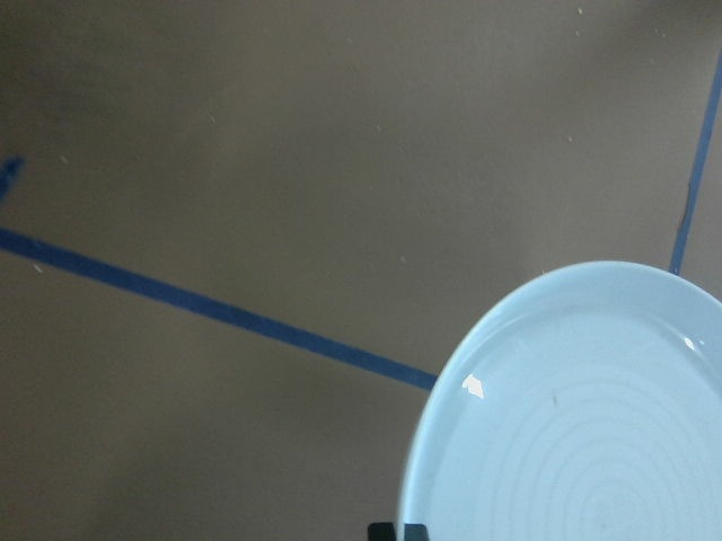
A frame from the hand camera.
Depth check: which is nearer the camera, the point at [448, 477] or the point at [190, 453]? Tell me briefly. The point at [448, 477], it seems.
Ranking the point at [601, 227] and the point at [375, 364] by distance from the camera, which comes out farther? Tell me briefly. The point at [601, 227] lies farther out.
Find the depth of the point at [516, 46]. Tell me briefly. Looks like 337 millimetres.
Which is farther away in this picture, the point at [106, 136] or the point at [695, 123]? Tell me briefly. The point at [695, 123] is deeper.
Measure how far the point at [601, 227] and the point at [375, 364] are from each other. Tell me briefly. approx 181 millimetres
